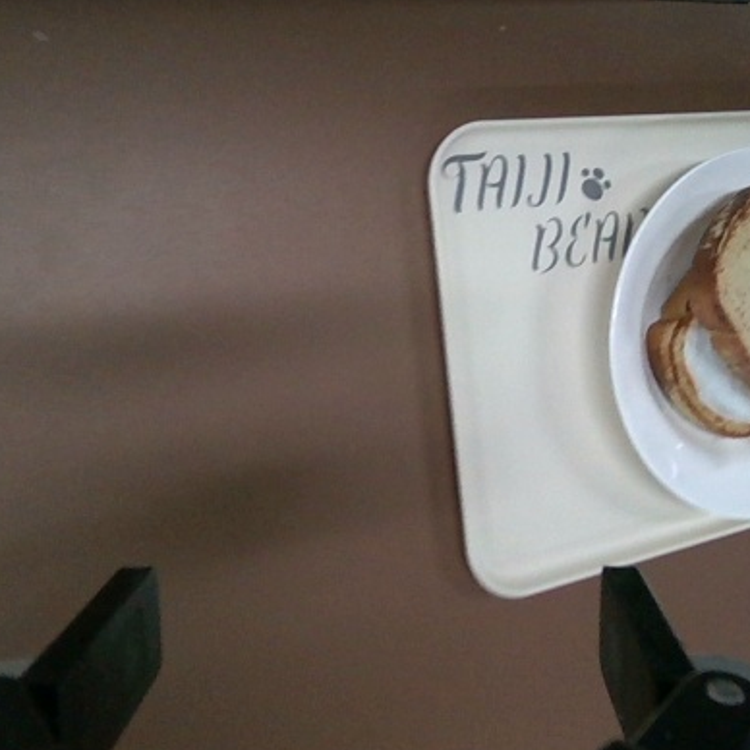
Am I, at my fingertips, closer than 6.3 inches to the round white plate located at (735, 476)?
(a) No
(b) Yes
(a)
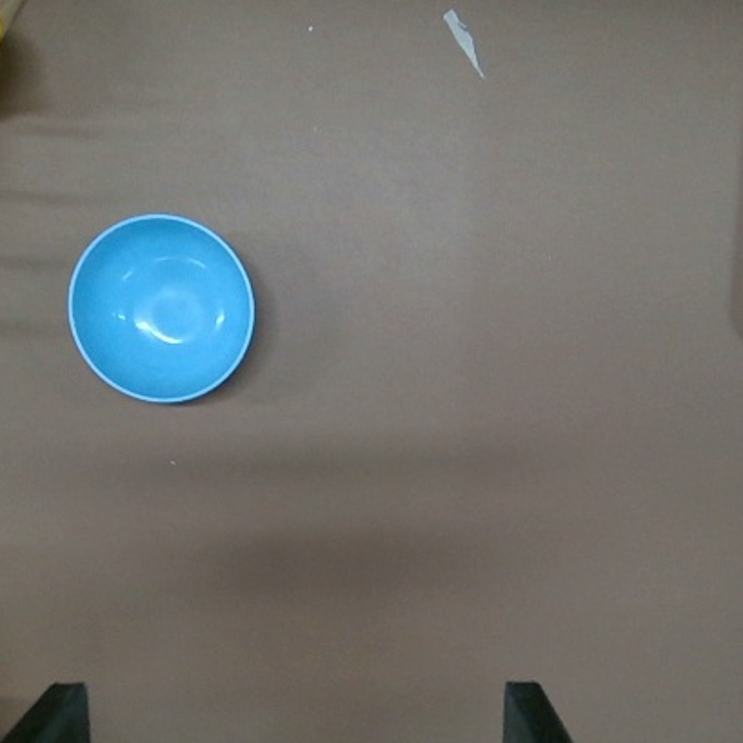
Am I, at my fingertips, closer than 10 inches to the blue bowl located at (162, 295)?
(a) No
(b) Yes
(a)
